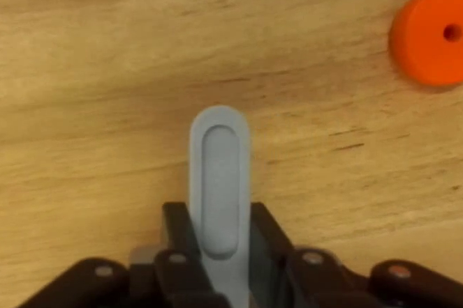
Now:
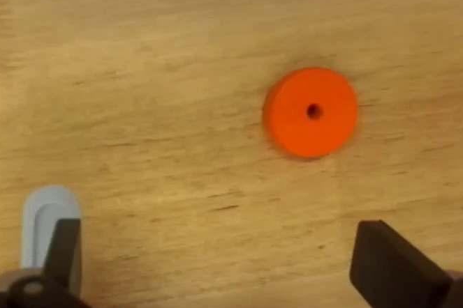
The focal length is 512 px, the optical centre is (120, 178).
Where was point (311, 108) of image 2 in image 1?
[449, 29]
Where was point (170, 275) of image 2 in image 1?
[287, 223]
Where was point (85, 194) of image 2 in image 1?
hidden
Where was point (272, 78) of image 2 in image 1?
[399, 0]
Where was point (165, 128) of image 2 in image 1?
[281, 60]
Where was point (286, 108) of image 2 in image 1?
[421, 29]
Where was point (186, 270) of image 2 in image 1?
[304, 217]
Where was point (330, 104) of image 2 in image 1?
out of view
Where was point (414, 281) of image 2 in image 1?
on the gripper
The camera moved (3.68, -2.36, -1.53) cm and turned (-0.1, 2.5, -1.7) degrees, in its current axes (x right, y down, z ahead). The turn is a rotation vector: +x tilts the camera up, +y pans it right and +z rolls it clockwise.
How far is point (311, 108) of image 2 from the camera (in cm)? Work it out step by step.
Match in image 1: (449, 29)
Lens distortion: small
Without the rotation = (449, 29) rotated by (0.1, -2.5, 1.7) degrees = (423, 41)
Parallax in x = 423 - 311 = 112 px
Pixels from centre = 423 - 120 = 303 px
Depth = (focal length · move right - pixels from centre · move ahead) / parallax = (512 · 3.68 - 303 · (-1.53)) / 112 = (1884.16 - (-463.59)) / 112 = 2347.75 / 112 = 21.0 cm
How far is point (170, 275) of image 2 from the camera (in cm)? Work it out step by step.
Match in image 1: (287, 223)
Lens distortion: small
Without the rotation = (287, 223) rotated by (0.1, -2.5, 1.7) degrees = (261, 226)
Parallax in x = 261 - 170 = 91 px
Pixels from centre = 261 - 120 = 141 px
Depth = (focal length · move right - pixels from centre · move ahead) / parallax = (512 · 3.68 - 141 · (-1.53)) / 91 = (1884.16 - (-215.73)) / 91 = 2099.89 / 91 = 23.1 cm
